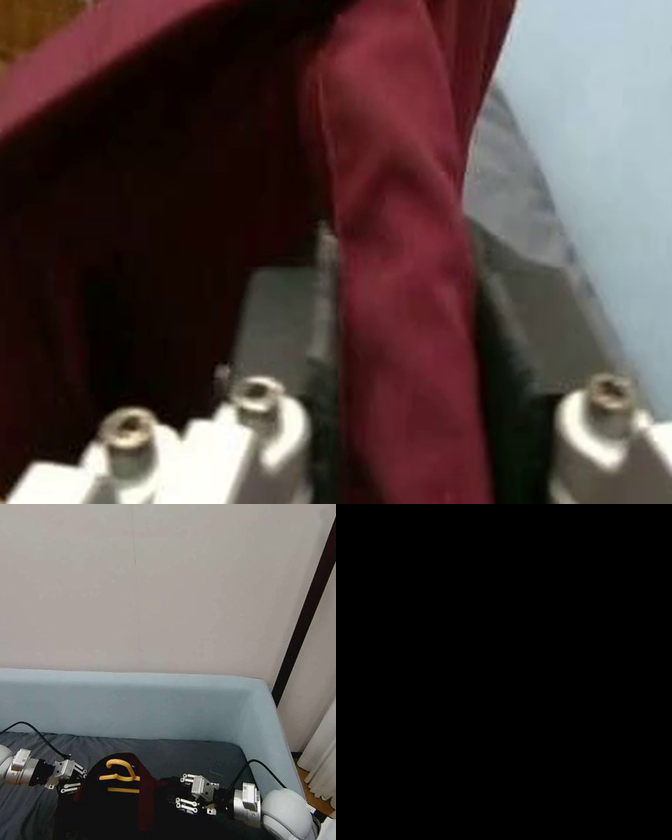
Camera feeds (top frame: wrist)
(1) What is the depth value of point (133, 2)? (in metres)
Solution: roughly 0.137 metres
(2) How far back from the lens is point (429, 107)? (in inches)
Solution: roughly 5.0 inches
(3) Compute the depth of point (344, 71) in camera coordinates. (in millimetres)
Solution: roughly 124 millimetres
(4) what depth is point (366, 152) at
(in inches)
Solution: roughly 4.8 inches
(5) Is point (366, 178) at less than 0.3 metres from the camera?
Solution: yes
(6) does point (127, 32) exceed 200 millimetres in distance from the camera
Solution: no
